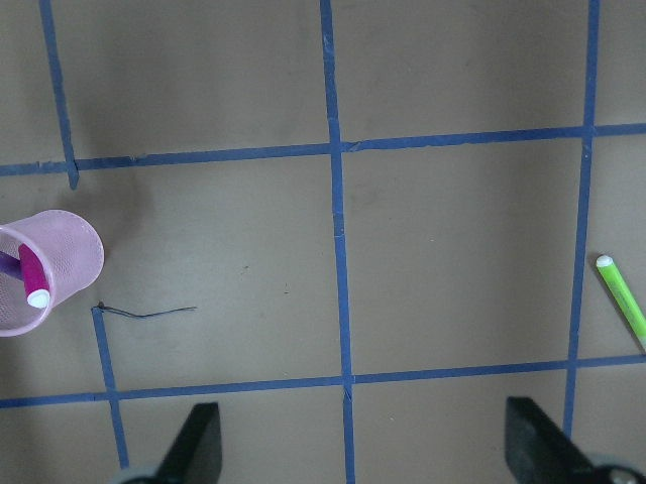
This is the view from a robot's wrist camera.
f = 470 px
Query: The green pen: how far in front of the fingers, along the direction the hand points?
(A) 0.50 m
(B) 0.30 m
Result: B
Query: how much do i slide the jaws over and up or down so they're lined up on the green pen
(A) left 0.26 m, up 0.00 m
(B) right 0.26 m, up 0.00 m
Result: B
